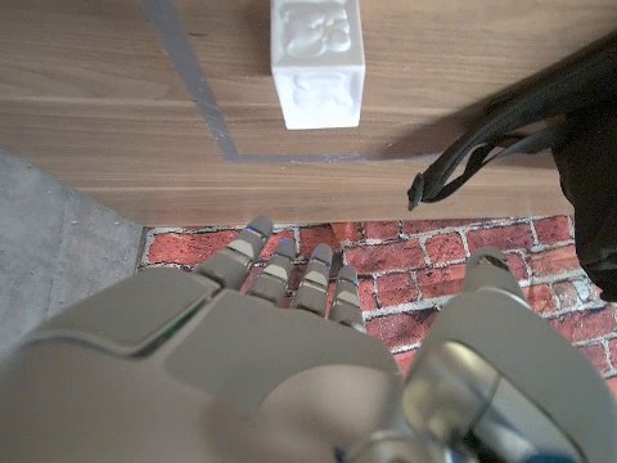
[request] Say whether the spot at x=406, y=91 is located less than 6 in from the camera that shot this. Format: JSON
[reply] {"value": false}
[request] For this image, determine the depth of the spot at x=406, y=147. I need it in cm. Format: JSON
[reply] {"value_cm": 33.5}
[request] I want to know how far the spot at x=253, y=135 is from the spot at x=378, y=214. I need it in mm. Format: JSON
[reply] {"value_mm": 319}
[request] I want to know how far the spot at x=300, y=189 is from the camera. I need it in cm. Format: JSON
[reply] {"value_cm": 44.6}
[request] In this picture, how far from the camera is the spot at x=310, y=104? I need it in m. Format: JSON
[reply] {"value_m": 0.192}
